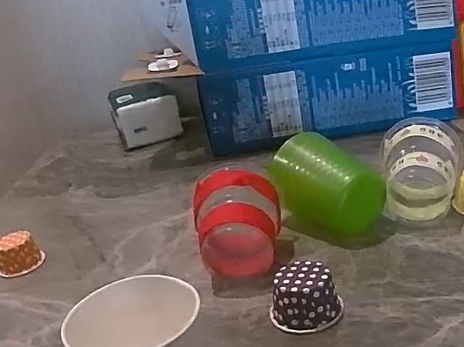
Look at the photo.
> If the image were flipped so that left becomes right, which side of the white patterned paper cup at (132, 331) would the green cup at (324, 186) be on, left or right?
Left
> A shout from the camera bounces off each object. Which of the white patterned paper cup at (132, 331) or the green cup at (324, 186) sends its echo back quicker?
The white patterned paper cup
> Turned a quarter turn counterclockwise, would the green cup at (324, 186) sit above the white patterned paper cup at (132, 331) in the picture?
Yes
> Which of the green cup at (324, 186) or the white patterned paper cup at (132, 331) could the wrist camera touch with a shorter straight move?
The white patterned paper cup
